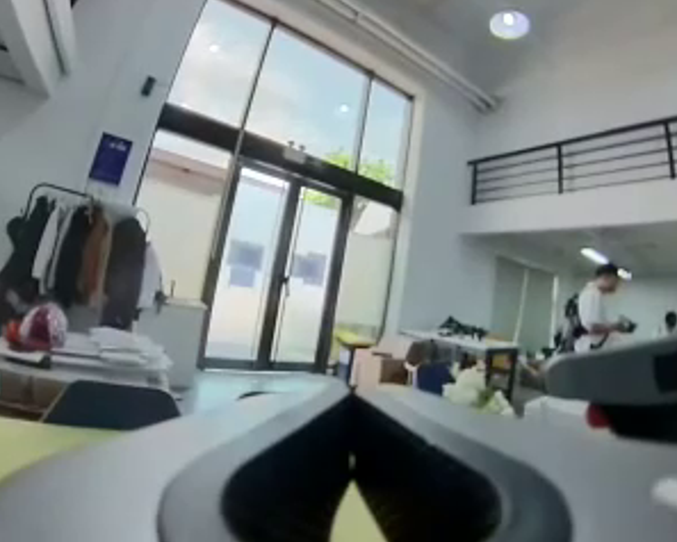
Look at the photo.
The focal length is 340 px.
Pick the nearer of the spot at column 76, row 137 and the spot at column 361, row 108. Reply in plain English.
The spot at column 76, row 137, I think.
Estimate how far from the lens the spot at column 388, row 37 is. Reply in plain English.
I'd say 4.10 m.
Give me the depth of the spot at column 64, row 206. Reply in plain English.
It's 2.27 m away.
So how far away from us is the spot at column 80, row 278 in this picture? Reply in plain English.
Somewhere near 2.30 m.
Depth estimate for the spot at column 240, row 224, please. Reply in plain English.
3.82 m.
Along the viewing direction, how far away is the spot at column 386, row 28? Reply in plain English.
Roughly 3.93 m.
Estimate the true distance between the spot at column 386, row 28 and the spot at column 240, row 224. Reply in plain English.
About 3.31 m apart.
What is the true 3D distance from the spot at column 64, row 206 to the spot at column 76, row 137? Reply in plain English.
My estimate is 0.74 m.
